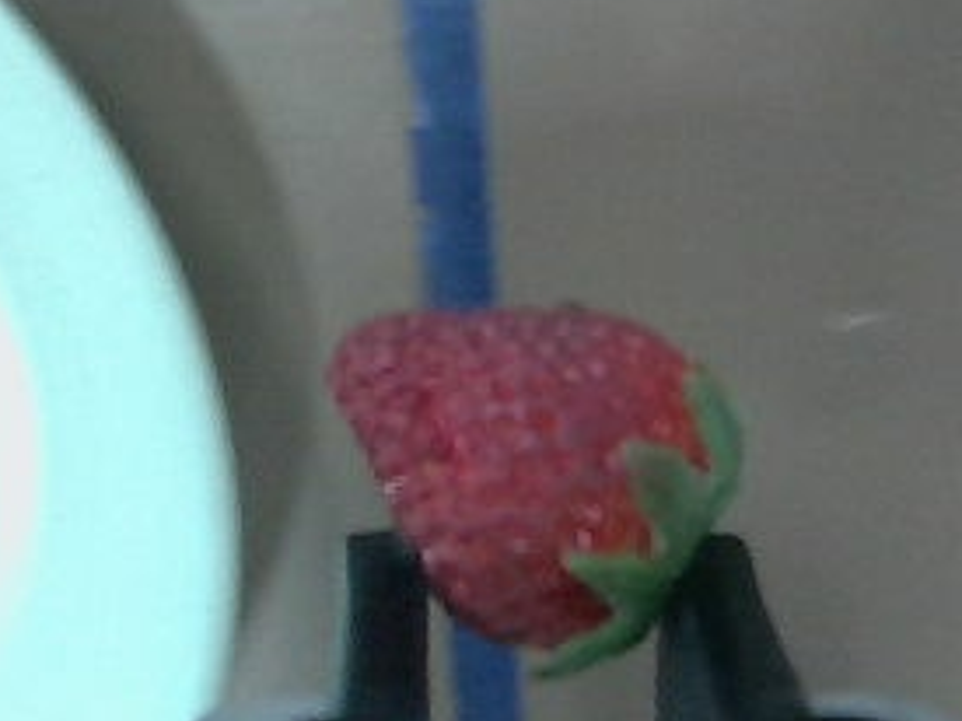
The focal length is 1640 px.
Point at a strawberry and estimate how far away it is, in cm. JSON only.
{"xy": [554, 453], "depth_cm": 15.7}
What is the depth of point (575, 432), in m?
0.159
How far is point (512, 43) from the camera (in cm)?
19.9
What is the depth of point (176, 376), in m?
0.196
